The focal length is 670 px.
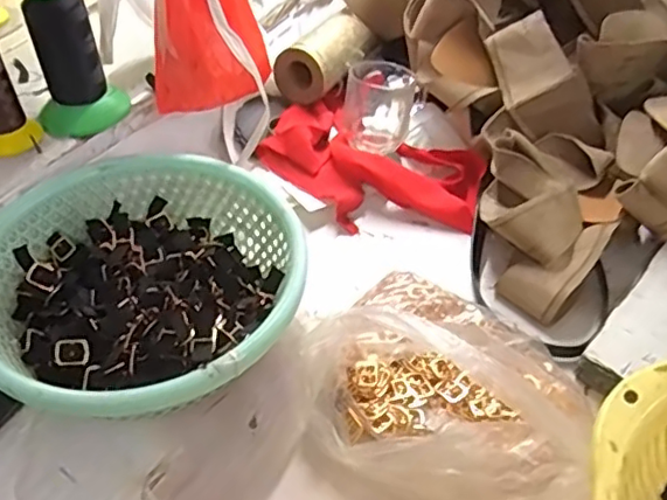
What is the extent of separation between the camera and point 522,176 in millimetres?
643

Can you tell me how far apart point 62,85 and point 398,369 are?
16.80 inches

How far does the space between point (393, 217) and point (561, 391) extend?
0.825ft

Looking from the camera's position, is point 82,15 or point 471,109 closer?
point 82,15

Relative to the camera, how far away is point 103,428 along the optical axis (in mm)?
517

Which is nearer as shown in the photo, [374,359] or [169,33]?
[374,359]

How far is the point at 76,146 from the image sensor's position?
0.641 metres

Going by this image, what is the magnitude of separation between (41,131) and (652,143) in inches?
23.22

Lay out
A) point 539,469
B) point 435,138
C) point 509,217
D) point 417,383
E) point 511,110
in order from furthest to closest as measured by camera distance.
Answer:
1. point 435,138
2. point 511,110
3. point 509,217
4. point 417,383
5. point 539,469

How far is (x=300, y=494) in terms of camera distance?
0.480 metres

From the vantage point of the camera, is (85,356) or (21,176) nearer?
(85,356)

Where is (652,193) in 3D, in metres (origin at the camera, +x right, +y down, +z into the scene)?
(0.279, -0.050, 0.598)

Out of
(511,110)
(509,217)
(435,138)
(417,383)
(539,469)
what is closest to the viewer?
(539,469)

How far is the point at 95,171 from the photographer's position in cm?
61.6

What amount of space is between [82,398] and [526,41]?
52.5 cm

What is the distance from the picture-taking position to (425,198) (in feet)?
2.209

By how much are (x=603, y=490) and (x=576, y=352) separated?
192 mm

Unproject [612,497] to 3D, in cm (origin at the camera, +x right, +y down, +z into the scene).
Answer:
(15.2, 13.5, 37.1)

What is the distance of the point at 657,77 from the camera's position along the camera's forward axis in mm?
670

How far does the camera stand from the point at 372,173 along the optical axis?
681 mm

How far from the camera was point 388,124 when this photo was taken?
0.739 metres

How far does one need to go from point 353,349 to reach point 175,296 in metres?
0.146

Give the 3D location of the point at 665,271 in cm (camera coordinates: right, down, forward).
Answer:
(29.1, 1.9, 59.9)
